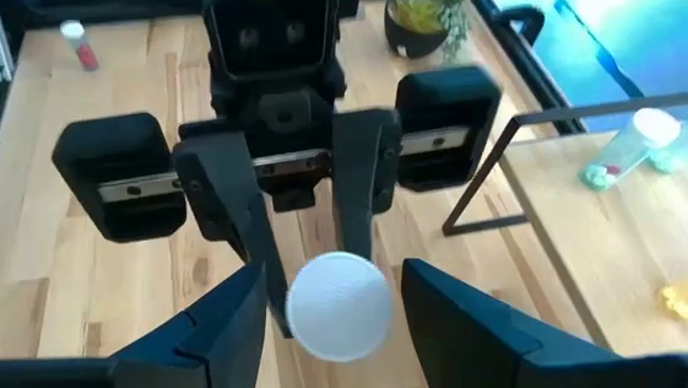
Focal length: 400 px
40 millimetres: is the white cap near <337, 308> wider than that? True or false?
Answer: false
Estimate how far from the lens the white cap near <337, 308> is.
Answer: about 102 millimetres
